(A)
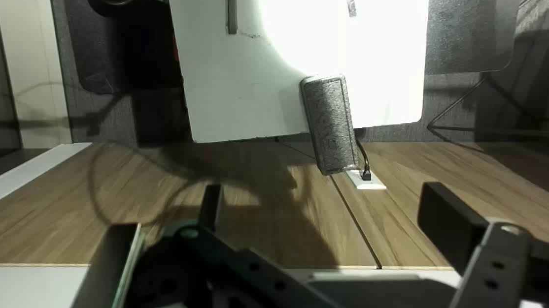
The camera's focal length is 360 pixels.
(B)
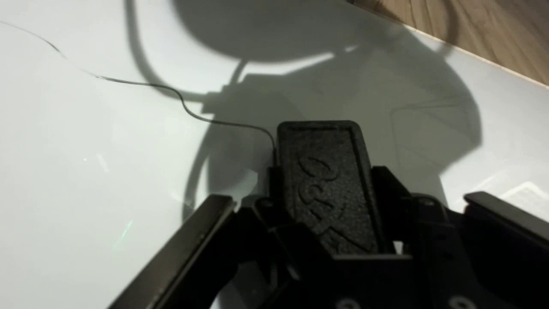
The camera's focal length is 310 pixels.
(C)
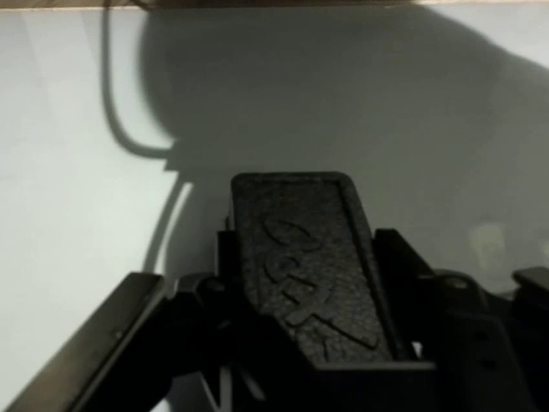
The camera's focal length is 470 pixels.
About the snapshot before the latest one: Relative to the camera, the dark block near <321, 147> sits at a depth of 18 cm.
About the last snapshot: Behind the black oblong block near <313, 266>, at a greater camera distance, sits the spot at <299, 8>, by 34 cm.
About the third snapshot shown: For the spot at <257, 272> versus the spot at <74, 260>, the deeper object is the spot at <74, 260>.
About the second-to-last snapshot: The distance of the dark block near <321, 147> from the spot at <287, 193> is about 4 cm.
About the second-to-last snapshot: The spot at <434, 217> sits 11 cm from the camera.
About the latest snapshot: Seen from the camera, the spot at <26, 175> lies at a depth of 27 cm.
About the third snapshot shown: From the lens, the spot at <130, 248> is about 22 cm away.
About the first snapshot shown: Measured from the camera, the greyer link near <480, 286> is 9 cm away.
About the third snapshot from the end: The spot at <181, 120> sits 151 cm from the camera.
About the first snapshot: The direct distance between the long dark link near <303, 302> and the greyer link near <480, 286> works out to 4 cm.
